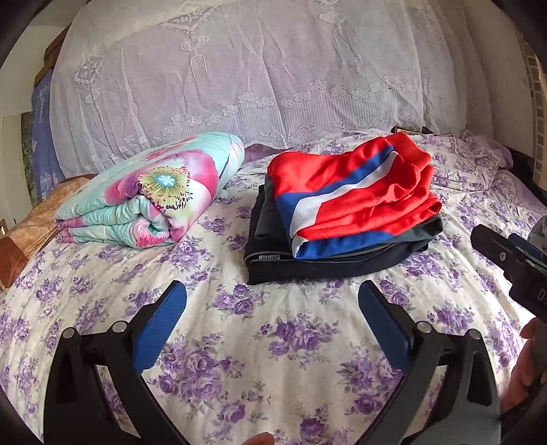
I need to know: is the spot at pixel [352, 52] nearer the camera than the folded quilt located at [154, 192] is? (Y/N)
N
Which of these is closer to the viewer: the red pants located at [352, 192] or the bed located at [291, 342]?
The bed sits closer.
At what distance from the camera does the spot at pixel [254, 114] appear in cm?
Maybe 58.0cm.
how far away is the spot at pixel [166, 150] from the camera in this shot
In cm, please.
The spot at pixel [166, 150] sits about 44.0cm away.
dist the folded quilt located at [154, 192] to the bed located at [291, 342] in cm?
Around 25.7cm.
